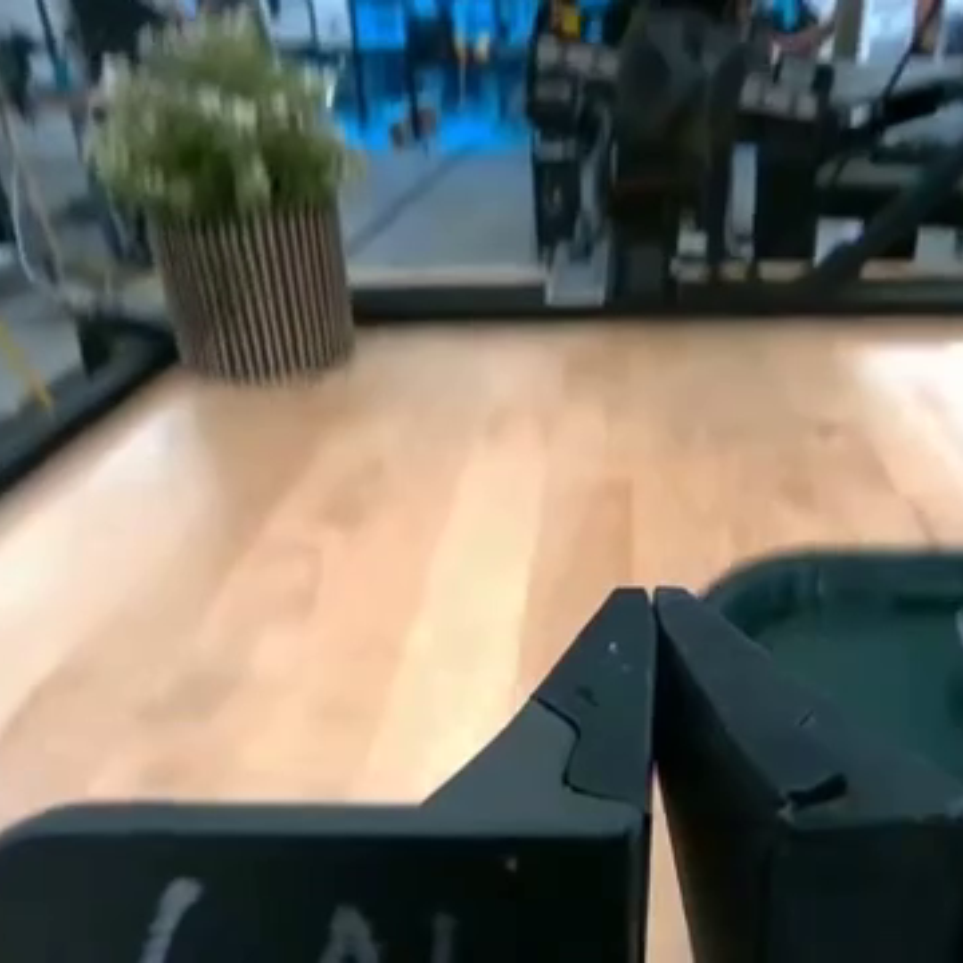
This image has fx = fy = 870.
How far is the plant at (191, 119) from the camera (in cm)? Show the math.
Actual span ≈ 15.3 cm
Edges: (91, 134), (327, 99)
Span in the image = √((327 − 91)² + (134 − 99)²) = 239 px
Distance from the camera = focal length × actual span / span in the image = 870 × 15.3 / 239 = 55.7 cm
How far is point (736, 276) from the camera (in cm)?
74.1
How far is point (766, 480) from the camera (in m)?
0.470
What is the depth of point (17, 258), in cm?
399.8
